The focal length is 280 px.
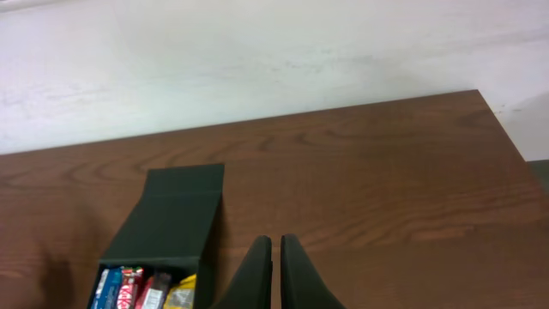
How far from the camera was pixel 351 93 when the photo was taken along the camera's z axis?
2.322 feet

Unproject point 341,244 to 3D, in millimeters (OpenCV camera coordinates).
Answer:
(136, 177, 541)

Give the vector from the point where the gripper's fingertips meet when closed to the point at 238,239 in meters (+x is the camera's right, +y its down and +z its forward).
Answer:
(-0.069, 0.143, 0.482)

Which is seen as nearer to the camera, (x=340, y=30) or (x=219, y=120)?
(x=340, y=30)

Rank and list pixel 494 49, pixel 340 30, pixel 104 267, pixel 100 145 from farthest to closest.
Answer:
pixel 100 145 > pixel 494 49 > pixel 340 30 > pixel 104 267

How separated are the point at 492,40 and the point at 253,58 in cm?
52.8

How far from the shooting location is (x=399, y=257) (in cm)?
51.2

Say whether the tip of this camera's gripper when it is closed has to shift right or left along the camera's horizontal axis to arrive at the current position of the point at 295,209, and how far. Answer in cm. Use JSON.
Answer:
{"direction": "right", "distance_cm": 5.0}

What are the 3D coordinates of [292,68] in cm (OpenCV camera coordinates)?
(4.6, -19.7, 64.6)

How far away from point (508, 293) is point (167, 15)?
2.582ft

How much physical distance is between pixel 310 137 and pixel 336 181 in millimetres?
135

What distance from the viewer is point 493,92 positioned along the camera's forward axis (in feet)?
2.362

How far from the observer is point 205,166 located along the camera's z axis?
687mm

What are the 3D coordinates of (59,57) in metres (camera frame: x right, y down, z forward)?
(-0.470, -0.212, 0.610)

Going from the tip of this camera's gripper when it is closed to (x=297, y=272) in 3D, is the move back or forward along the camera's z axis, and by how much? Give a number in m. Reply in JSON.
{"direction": "back", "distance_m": 0.028}

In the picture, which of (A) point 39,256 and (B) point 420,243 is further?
(A) point 39,256

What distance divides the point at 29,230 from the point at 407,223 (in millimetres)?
859

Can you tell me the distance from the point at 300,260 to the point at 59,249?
0.762m

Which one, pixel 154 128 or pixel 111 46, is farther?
pixel 154 128

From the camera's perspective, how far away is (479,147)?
60.9cm

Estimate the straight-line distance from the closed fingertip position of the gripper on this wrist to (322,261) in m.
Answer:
0.476

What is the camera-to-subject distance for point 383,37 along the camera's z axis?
593 millimetres

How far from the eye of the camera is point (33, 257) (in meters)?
0.623

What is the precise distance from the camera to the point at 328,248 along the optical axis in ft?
1.774

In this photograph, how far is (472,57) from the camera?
0.634 meters

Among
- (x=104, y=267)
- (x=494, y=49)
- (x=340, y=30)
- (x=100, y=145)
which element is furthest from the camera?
(x=100, y=145)

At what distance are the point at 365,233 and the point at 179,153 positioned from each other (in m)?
0.486
